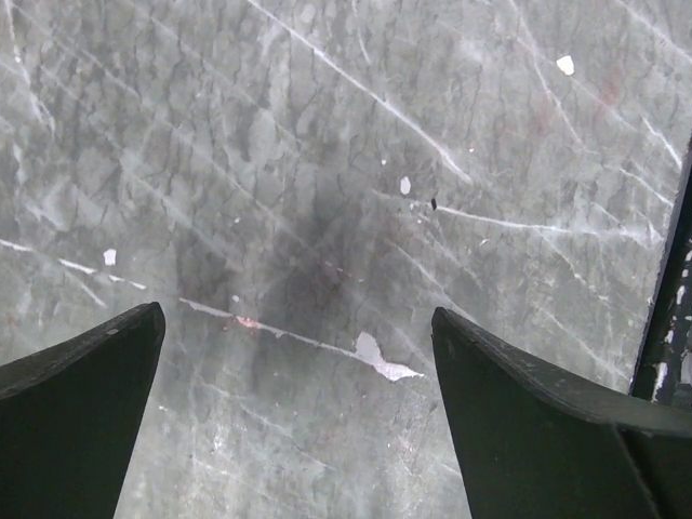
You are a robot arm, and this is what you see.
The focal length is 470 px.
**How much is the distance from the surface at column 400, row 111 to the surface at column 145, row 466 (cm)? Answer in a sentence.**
The 3D distance between the surface at column 400, row 111 and the surface at column 145, row 466 comes to 20.4 cm.

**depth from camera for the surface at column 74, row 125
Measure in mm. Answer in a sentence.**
In camera coordinates, the surface at column 74, row 125 has a depth of 211 mm.

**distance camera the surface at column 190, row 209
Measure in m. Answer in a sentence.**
Measured from the camera, the surface at column 190, row 209 is 0.215 m away.

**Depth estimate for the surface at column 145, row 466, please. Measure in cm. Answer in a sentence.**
Seen from the camera, the surface at column 145, row 466 lies at a depth of 20.1 cm.

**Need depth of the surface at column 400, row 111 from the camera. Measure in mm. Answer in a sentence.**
The distance between the lens and the surface at column 400, row 111 is 232 mm.

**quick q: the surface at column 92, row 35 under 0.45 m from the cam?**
yes

